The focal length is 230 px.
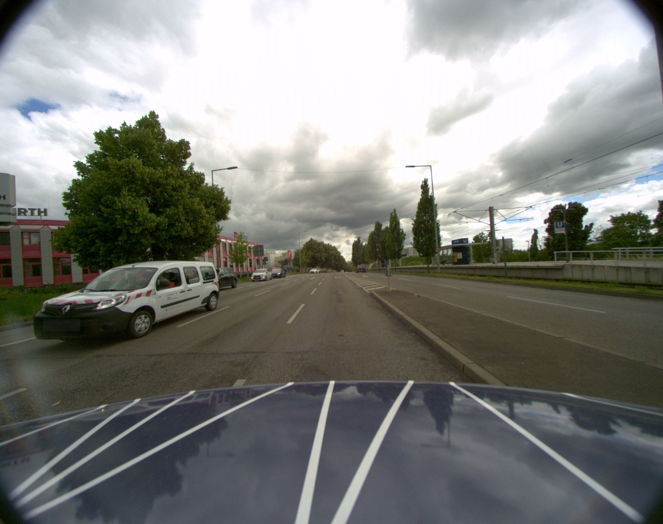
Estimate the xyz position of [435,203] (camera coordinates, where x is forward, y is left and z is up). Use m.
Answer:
(25.59, -11.35, 6.73)

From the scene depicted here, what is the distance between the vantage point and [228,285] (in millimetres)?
17341

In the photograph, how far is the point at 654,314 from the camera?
20.9 ft

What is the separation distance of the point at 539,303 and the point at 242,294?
14.1m

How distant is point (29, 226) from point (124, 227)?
25073 mm

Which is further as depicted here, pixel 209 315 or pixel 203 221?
pixel 203 221

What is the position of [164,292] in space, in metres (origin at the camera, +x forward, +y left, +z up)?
(5.88, 4.26, -0.71)

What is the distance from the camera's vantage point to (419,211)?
1074 inches

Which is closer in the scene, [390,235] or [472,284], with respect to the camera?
[472,284]

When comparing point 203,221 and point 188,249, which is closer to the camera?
point 203,221

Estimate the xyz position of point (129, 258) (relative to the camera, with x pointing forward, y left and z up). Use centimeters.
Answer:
(1412, 1234, 37)

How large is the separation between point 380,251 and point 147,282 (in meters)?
37.9

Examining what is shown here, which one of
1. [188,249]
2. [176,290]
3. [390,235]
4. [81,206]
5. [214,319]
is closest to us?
[176,290]

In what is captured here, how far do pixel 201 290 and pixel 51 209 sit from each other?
113ft

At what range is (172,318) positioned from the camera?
6384mm

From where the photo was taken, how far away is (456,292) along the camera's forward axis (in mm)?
11824

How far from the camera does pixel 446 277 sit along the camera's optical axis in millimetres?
19729

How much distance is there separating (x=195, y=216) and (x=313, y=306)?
1074 centimetres

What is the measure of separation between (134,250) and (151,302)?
41.2 feet

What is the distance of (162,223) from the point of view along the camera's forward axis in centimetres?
1350

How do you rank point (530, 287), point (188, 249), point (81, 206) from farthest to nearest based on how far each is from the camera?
point (188, 249)
point (81, 206)
point (530, 287)

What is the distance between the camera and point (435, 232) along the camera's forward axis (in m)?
25.3

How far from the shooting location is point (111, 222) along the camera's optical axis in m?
13.6
